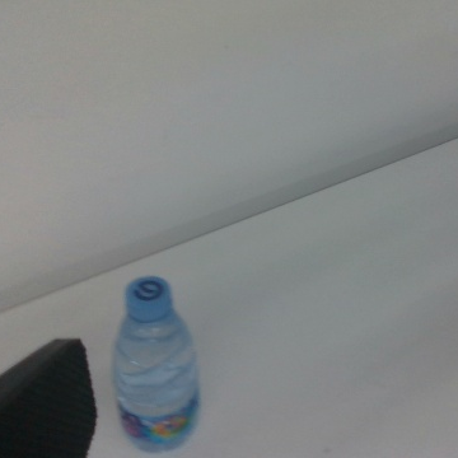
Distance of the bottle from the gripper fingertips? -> Around 331 millimetres
